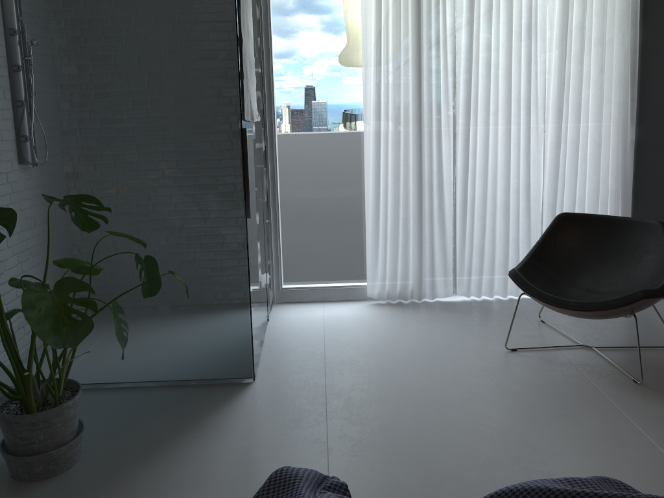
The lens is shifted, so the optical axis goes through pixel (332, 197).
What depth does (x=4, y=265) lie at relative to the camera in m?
2.77

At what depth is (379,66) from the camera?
3719mm

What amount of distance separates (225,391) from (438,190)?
194 centimetres

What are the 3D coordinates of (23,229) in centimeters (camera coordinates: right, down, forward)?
(-148, 15, 275)

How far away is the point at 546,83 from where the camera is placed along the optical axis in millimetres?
3819

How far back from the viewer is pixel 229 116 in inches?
106

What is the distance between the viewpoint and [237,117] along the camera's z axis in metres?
2.69

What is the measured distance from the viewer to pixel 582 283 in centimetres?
327

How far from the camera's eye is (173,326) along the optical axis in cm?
284

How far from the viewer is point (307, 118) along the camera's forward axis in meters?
3.94

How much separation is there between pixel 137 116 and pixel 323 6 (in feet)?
5.57

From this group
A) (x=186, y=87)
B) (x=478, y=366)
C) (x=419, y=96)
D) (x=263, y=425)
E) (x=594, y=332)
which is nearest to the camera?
(x=263, y=425)

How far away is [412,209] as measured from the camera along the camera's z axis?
396 centimetres

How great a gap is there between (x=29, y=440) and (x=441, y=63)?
3081mm

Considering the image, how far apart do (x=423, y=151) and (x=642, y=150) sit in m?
1.44

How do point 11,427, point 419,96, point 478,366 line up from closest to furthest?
1. point 11,427
2. point 478,366
3. point 419,96

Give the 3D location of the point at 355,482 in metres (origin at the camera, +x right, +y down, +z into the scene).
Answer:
(0.09, 1.03, 2.08)

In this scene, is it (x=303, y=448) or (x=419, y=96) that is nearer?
(x=303, y=448)

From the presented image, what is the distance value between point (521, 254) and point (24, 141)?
10.3ft

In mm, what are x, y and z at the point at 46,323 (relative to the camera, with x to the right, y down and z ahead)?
(-860, 378, 1725)

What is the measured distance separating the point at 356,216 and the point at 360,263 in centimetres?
34

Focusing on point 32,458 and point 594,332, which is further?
point 594,332

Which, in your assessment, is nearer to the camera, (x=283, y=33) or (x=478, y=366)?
(x=478, y=366)
